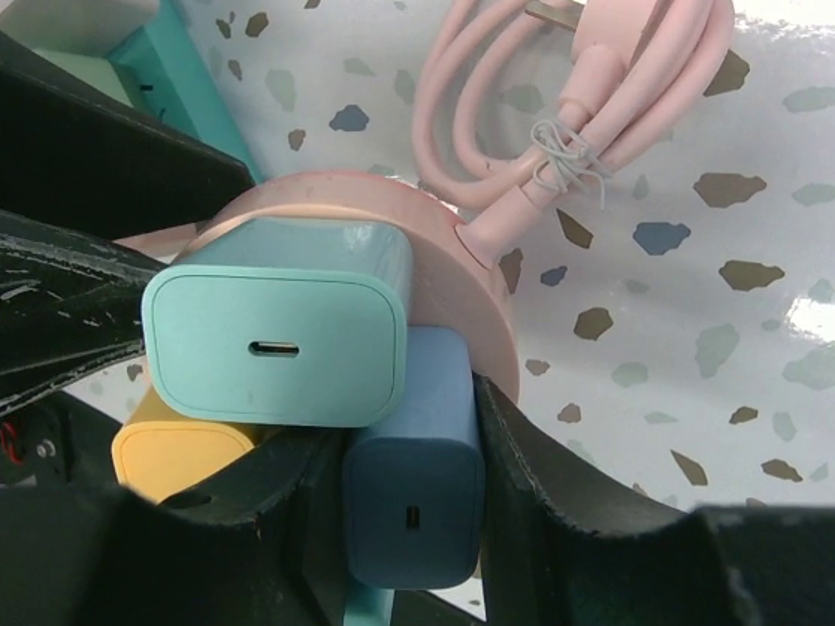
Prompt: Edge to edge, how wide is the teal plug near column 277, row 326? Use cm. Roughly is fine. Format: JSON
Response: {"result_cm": 4}

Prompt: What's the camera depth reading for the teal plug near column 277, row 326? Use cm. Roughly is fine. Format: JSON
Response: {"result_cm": 9}

